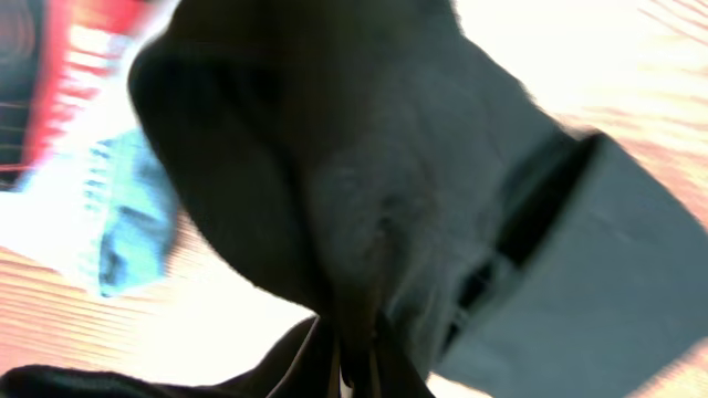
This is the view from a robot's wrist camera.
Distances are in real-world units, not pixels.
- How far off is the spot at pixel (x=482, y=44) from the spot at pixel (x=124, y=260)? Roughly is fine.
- 25 centimetres
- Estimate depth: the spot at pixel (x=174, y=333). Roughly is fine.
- 27 centimetres
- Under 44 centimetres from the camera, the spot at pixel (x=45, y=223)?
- Yes
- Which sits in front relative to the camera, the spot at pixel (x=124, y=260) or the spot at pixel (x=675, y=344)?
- The spot at pixel (x=124, y=260)
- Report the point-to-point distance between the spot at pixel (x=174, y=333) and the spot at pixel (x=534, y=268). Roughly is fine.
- 27 centimetres
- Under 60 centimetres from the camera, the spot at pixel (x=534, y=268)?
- Yes
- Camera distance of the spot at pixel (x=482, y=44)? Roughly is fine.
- 20 centimetres
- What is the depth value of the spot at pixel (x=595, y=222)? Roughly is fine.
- 25 centimetres
